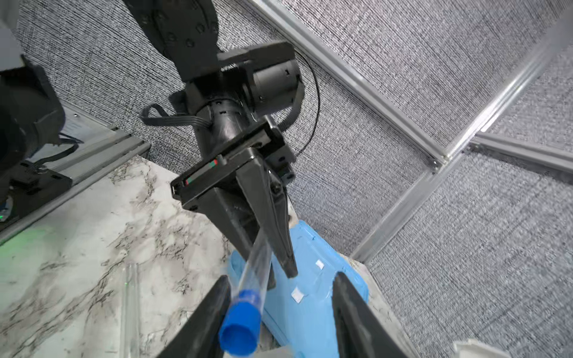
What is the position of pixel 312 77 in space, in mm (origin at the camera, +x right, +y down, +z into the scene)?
(81, -214, 487)

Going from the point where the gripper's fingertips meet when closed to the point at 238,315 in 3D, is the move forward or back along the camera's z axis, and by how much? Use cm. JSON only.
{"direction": "back", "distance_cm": 1.8}

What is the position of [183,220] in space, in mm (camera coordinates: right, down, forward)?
(-170, 82, 358)

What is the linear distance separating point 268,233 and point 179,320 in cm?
18.8

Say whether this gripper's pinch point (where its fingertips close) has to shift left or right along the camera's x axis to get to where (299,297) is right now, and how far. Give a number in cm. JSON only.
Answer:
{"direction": "right", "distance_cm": 3.9}

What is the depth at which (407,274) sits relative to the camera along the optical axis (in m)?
0.579

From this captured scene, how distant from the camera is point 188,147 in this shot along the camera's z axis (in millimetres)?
511

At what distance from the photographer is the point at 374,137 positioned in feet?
1.859

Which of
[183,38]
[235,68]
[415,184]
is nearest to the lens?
[183,38]

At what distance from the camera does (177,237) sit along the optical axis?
32.3 cm

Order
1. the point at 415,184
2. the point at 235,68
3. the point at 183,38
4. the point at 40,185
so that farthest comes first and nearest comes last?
the point at 415,184, the point at 40,185, the point at 235,68, the point at 183,38

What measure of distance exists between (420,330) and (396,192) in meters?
0.341

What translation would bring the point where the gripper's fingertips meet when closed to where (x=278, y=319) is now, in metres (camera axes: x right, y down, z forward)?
(0.002, 0.157, 0.207)

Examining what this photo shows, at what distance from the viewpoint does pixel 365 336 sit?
6.2 cm

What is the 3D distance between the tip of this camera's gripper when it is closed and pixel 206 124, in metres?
0.139

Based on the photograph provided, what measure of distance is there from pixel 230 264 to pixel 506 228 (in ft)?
1.966

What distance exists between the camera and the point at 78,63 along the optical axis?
41.8 cm

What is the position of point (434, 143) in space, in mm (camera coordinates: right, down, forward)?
(437, -73, 563)

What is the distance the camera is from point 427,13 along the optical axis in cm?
46.2

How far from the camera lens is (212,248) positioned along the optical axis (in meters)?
0.346

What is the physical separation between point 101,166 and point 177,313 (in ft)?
0.916

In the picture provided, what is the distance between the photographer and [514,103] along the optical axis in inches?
20.98

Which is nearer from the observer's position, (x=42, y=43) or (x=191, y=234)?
(x=191, y=234)

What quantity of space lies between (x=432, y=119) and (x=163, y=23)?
0.664 m

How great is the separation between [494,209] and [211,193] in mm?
655
